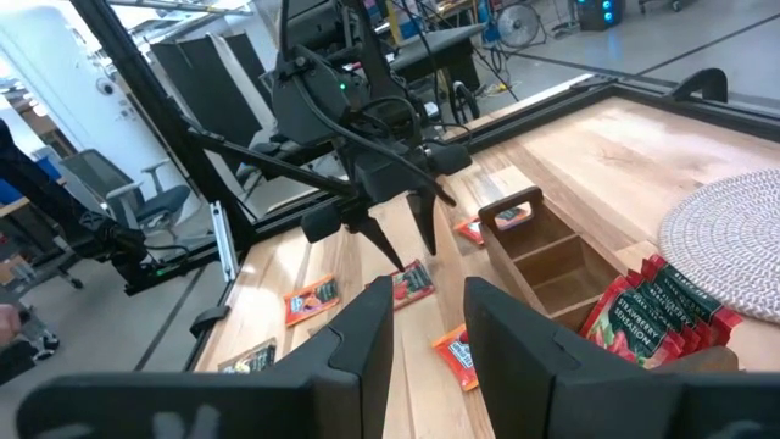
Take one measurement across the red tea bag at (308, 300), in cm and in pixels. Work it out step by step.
Physical span ≈ 7.2 cm
Endpoints: (285, 311), (335, 288)
Apparent span = sqrt((335 - 285)^2 + (311 - 288)^2) = 55 px
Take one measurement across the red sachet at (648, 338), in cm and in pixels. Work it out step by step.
Physical span ≈ 6.1 cm
Endpoints: (597, 303), (676, 357)
Apparent span = sqrt((676 - 597)^2 + (357 - 303)^2) = 96 px
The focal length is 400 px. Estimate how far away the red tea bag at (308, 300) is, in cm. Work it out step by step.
Depth = focal length * physical span / apparent span = 400 * 7.2 / 55 = 52.4 cm
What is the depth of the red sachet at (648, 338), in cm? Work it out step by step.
Depth = focal length * physical span / apparent span = 400 * 6.1 / 96 = 25.4 cm
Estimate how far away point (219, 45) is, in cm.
450.9
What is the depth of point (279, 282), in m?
0.594
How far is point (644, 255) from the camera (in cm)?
36.2
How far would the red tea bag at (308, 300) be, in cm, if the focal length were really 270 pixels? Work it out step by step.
Depth = focal length * physical span / apparent span = 270 * 7.2 / 55 = 35.3 cm
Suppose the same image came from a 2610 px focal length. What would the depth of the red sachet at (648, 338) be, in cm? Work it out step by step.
Depth = focal length * physical span / apparent span = 2610 * 6.1 / 96 = 165.8 cm
